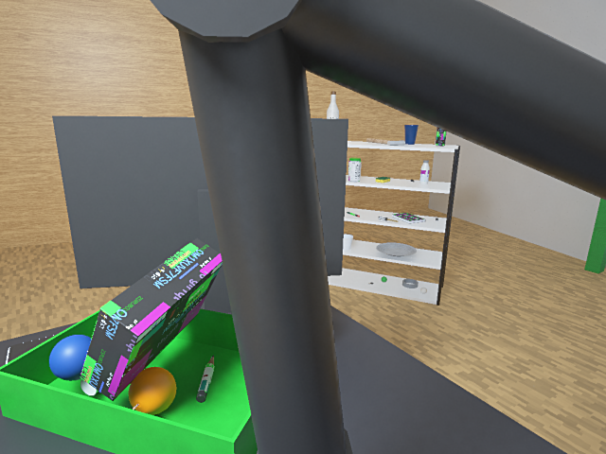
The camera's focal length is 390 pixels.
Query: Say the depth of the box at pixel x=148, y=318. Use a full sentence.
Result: By my estimate, the box at pixel x=148, y=318 is 48.5 centimetres from the camera.
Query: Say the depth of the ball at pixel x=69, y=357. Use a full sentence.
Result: By my estimate, the ball at pixel x=69, y=357 is 56.9 centimetres from the camera.
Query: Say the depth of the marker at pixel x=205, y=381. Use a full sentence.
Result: By my estimate, the marker at pixel x=205, y=381 is 62.9 centimetres from the camera.
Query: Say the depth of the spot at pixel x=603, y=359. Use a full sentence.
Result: By my estimate, the spot at pixel x=603, y=359 is 183.3 centimetres from the camera.
